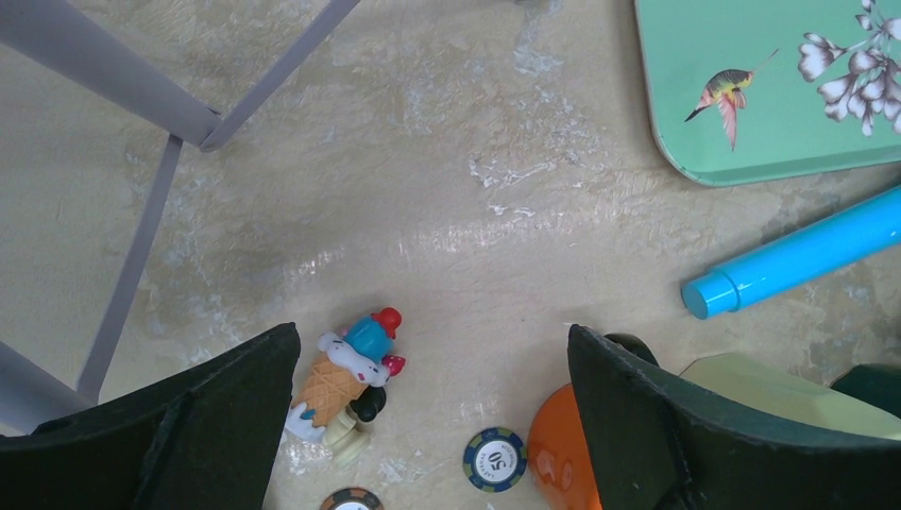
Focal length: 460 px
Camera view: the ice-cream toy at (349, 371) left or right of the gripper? left
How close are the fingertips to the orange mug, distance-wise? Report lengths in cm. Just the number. 14.3
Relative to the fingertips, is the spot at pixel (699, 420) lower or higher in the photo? lower
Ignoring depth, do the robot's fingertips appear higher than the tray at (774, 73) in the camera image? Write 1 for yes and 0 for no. 0
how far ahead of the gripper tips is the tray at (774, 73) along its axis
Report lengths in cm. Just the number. 21.5
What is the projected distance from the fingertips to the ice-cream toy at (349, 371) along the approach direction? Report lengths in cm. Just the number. 3.1
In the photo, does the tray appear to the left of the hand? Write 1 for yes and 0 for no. 0
